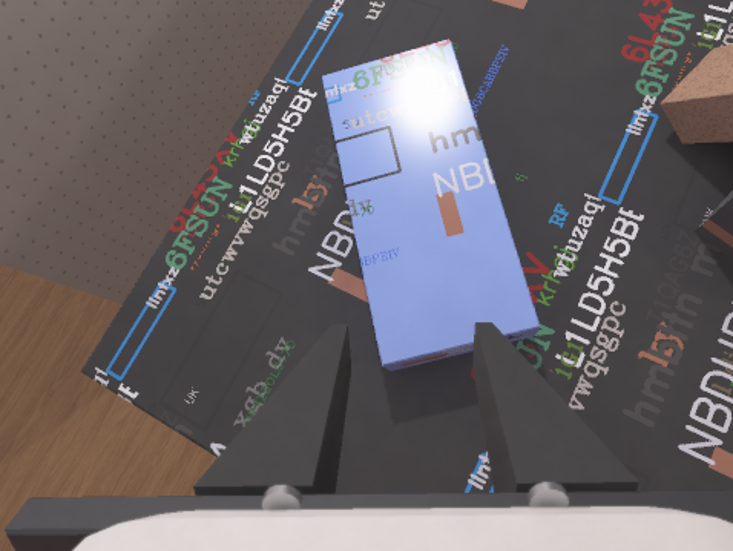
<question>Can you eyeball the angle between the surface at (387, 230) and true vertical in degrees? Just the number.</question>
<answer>90</answer>
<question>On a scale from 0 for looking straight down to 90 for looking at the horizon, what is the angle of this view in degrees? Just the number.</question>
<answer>20</answer>
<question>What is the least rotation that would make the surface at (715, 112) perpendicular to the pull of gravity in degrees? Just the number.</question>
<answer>90</answer>
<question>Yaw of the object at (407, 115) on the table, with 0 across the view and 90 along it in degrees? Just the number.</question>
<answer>78</answer>
